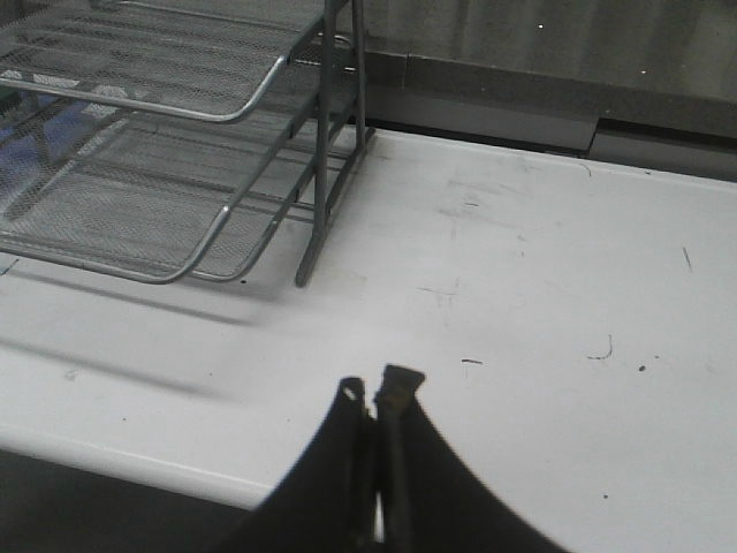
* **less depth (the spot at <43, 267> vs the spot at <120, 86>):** The spot at <120, 86>
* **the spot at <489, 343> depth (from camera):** 44 cm
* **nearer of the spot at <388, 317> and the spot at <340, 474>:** The spot at <340, 474>
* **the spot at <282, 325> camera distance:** 45 cm
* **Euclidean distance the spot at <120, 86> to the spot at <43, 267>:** 18 cm
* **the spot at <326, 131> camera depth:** 47 cm
